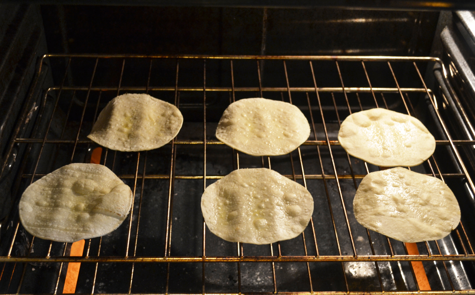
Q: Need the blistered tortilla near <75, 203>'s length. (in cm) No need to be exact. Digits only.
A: 14
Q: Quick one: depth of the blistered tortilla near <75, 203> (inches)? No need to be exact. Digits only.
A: 22
